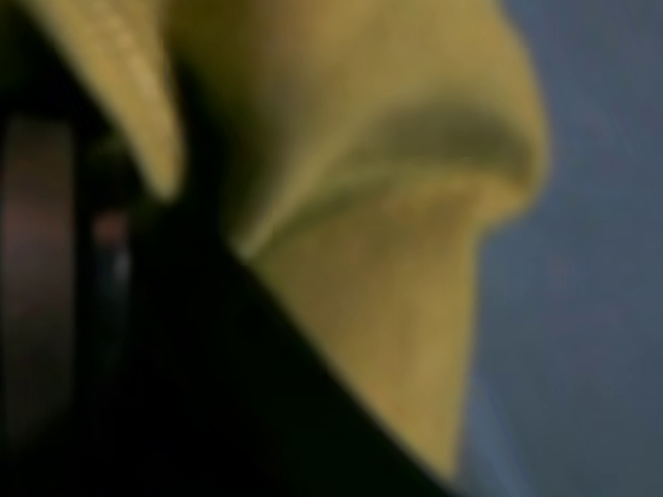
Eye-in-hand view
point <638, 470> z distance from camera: 13.0 centimetres
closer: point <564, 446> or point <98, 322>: Point <98, 322>
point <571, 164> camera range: 13.6 centimetres
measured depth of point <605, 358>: 13.2 centimetres
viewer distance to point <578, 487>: 13.0 centimetres
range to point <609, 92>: 13.8 centimetres
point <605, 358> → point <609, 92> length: 3.5 centimetres
